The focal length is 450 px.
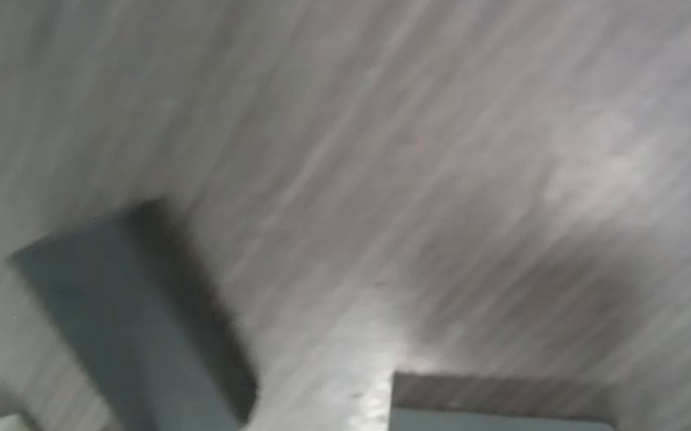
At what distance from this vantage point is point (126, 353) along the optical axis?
9.0 centimetres

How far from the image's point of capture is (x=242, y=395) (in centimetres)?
9.2

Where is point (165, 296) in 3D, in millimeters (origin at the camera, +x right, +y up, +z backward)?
(-32, -14, -86)

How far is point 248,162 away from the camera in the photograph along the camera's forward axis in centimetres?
7.8

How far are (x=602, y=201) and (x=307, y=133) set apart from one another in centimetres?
4.9

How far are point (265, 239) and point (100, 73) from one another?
0.036 m

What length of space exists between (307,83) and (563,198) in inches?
1.74

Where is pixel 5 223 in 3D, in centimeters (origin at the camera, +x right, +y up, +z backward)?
(-6.3, -0.1, -9.2)

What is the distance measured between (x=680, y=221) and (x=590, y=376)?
0.031 m

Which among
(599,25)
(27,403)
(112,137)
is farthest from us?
(27,403)

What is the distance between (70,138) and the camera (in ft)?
0.272

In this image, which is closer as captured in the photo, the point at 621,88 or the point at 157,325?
the point at 621,88

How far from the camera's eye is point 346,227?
79 millimetres

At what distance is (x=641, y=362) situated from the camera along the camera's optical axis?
77mm

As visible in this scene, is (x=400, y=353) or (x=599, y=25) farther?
(x=400, y=353)

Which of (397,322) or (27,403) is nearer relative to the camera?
(397,322)

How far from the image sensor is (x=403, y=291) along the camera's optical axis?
0.081 m

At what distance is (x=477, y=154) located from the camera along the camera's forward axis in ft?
0.229

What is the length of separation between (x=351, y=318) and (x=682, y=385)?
0.063m

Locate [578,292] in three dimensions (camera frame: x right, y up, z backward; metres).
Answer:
(0.041, -0.013, -0.075)

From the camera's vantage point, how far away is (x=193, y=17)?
7.1 centimetres

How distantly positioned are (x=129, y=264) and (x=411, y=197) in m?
0.051

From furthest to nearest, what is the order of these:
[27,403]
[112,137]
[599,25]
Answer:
[27,403], [112,137], [599,25]
